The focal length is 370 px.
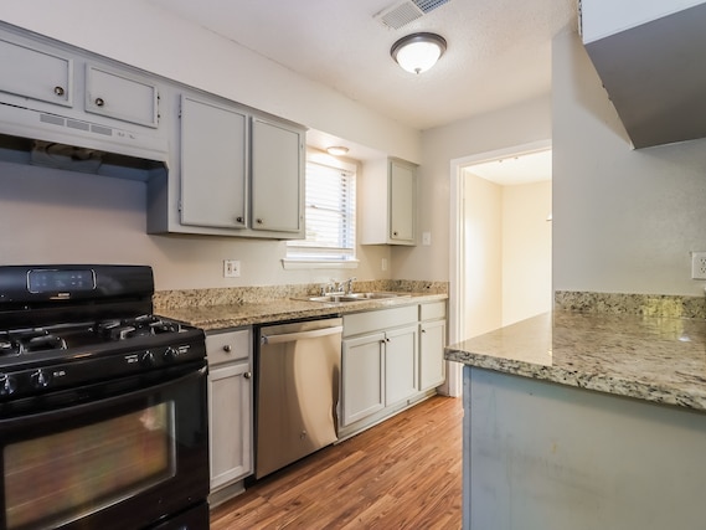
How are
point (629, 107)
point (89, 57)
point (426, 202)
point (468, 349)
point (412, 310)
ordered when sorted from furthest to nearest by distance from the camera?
point (426, 202) > point (412, 310) > point (89, 57) > point (629, 107) > point (468, 349)

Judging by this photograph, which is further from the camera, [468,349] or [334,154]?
[334,154]

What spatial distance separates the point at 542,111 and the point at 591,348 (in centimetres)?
239

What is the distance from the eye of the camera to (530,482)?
2.91 ft

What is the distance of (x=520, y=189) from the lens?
5.24 m

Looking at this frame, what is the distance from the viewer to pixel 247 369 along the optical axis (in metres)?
1.82

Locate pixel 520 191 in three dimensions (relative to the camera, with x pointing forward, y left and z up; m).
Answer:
(5.23, -2.30, 1.01)

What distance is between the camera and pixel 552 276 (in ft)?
6.57

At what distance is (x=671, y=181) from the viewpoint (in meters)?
1.67

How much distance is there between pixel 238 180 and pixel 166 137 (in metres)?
0.42

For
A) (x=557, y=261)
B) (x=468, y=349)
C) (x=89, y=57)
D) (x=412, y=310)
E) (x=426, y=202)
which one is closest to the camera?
(x=468, y=349)

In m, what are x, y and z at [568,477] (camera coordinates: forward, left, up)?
(0.84, -0.47, -0.47)

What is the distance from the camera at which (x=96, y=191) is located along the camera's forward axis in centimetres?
179

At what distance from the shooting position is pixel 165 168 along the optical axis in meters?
1.80

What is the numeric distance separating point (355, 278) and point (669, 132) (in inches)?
88.8

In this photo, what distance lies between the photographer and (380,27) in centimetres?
200

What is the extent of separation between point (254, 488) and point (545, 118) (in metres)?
3.10

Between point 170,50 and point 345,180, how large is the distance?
1.75 m

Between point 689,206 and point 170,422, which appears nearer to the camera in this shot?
point 170,422

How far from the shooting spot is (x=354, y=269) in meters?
3.29

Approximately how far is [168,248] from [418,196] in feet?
7.58

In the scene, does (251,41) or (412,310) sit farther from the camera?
(412,310)

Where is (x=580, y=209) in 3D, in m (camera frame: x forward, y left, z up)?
(1.90, -1.13, 0.28)
